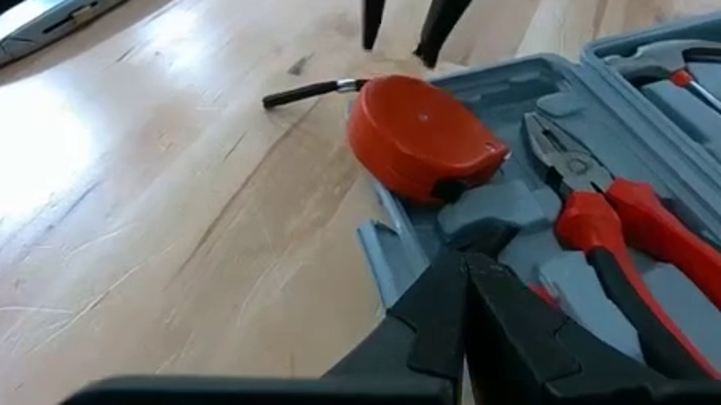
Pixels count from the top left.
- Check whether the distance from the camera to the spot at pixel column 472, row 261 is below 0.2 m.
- Yes.
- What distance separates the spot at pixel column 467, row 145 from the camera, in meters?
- 0.215 m.
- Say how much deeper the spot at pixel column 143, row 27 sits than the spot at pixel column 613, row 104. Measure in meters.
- 0.147 m.
